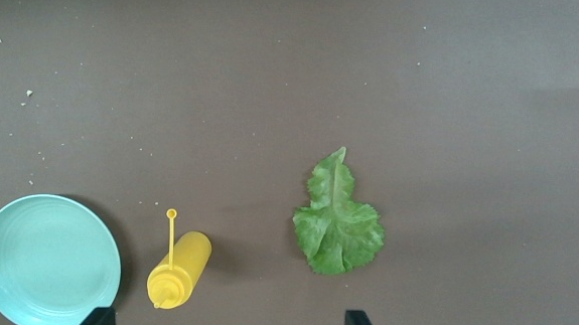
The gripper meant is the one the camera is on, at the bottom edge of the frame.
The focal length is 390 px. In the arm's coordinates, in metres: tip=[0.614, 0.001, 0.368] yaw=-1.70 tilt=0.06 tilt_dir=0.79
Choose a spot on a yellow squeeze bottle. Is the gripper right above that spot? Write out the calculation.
Yellow squeeze bottle: pixel (172, 280)
Going straight down, the gripper lands at: (261, 198)
Gap right in the picture ≈ -0.086 m
Gap up in the picture ≈ -0.062 m
Picture right, in the arm's axes = (cos(yaw), sin(yaw)) = (cos(-1.70), sin(-1.70)) = (-0.129, -0.992)
Picture up, in the arm's axes = (-sin(yaw), cos(yaw)) = (0.992, -0.129)
Move = gap right · picture right + gap up · picture up = -0.086 · (-0.129, -0.992) + (-0.062) · (0.992, -0.129) = (-0.050, 0.093) m
Target = tip + move = (0.614, 0.001) + (-0.050, 0.093) = (0.564, 0.094) m
Length of the move = √((-0.050)² + 0.093²) = 0.106 m
Lined up (within 0.02 m)? 0.106 ≥ 0.02, so no
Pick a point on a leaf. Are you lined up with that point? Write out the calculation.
Leaf: pixel (340, 232)
Going straight down, the gripper lands at: (261, 198)
Gap right in the picture ≈ 0.106 m
Gap up in the picture ≈ -0.046 m
Picture right, in the arm's axes = (cos(yaw), sin(yaw)) = (cos(-1.70), sin(-1.70)) = (-0.129, -0.992)
Picture up, in the arm's axes = (-sin(yaw), cos(yaw)) = (0.992, -0.129)
Move = gap right · picture right + gap up · picture up = 0.106 · (-0.129, -0.992) + (-0.046) · (0.992, -0.129) = (-0.059, -0.099) m
Target = tip + move = (0.614, 0.001) + (-0.059, -0.099) = (0.555, -0.098) m
Length of the move = √((-0.059)² + (-0.099)²) = 0.115 m
Lined up (within 0.02 m)? 0.115 ≥ 0.02, so no
